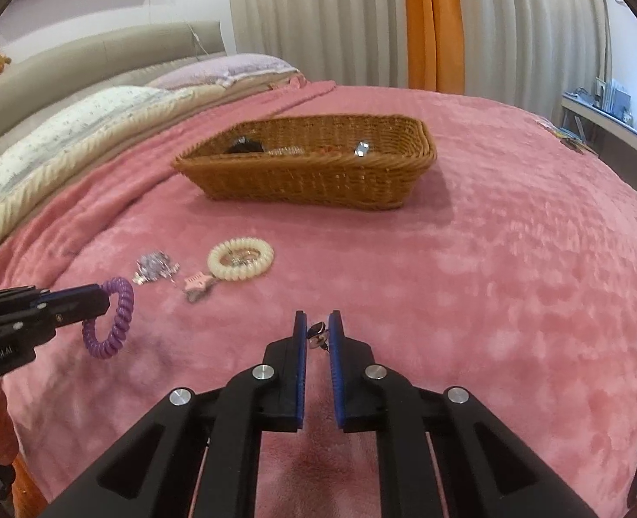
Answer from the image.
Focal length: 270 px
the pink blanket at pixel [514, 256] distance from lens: 7.1 in
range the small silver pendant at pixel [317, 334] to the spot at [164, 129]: 27.6 in
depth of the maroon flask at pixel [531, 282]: no maroon flask visible
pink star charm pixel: [197, 283]
